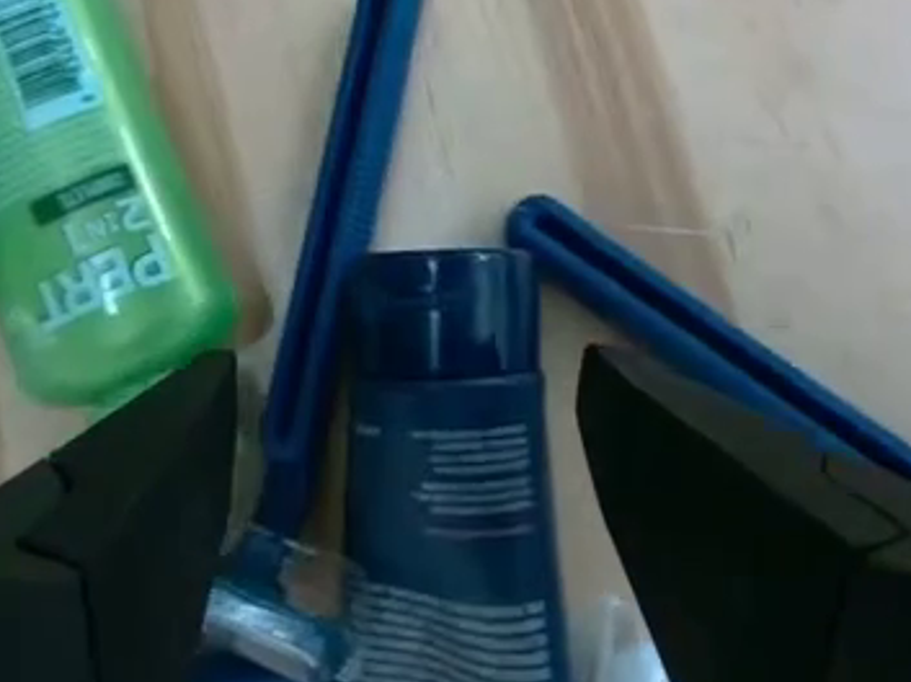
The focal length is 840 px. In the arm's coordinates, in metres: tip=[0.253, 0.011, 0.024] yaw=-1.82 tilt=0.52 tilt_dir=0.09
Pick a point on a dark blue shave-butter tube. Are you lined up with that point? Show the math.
Dark blue shave-butter tube: at (450, 530)
Spot straight below the gripper: (434, 388)
Gap right in the picture ≈ 0.002 m
Gap up in the picture ≈ -0.020 m
Picture right, in the arm's axes = (cos(yaw), sin(yaw)) = (cos(-1.82), sin(-1.82)) = (-0.247, -0.969)
Picture up, in the arm's axes = (-sin(yaw), cos(yaw)) = (0.969, -0.247)
Move = gap right × picture right + gap up × picture up = 0.002 × (-0.247, -0.969) + (-0.020) × (0.969, -0.247) = (-0.020, 0.003) m
Target = tip + move = (0.253, 0.011) + (-0.020, 0.003) = (0.233, 0.014) m
Distance to move = √((-0.020)² + 0.003²) = 0.02022 m
Lined up (within 0.02 m)? 0.02022 ≥ 0.02, so no
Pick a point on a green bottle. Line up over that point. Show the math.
Green bottle: at (107, 280)
Spot straight below the gripper: (434, 388)
Gap right in the picture ≈ -0.048 m
Gap up in the picture ≈ 0.016 m
Picture right, in the arm's axes = (cos(yaw), sin(yaw)) = (cos(-1.82), sin(-1.82)) = (-0.247, -0.969)
Picture up, in the arm's axes = (-sin(yaw), cos(yaw)) = (0.969, -0.247)
Move = gap right × picture right + gap up × picture up = -0.048 × (-0.247, -0.969) + 0.016 × (0.969, -0.247) = (0.027, 0.043) m
Target = tip + move = (0.253, 0.011) + (0.027, 0.043) = (0.280, 0.054) m
Distance to move = √(0.027² + 0.043²) = 0.051 m
Lined up before moving (within 0.02 m)? 0.051 ≥ 0.02, so no
